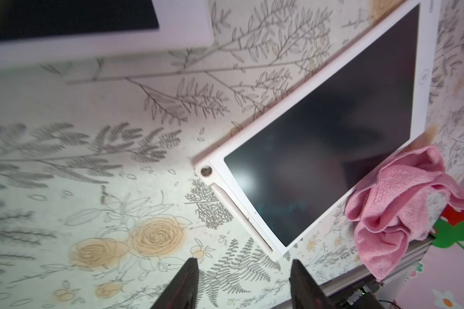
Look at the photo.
How much should the end effector move right or left, up or down, and forward or back to get to the white stylus seen at 219,192? (Unit: inches) No need to be exact. Return JSON. Positive means right and down and forward. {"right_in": -1, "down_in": 0, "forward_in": 2}
